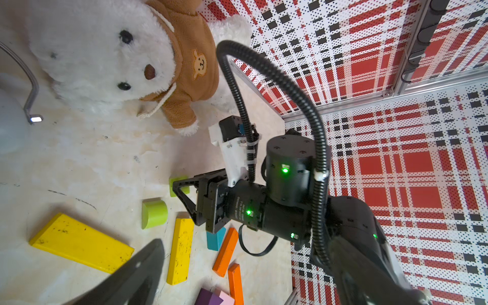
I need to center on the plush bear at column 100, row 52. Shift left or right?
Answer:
left
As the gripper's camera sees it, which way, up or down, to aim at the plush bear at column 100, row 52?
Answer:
up
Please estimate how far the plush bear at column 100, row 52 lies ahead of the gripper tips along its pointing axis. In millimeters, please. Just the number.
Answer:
116
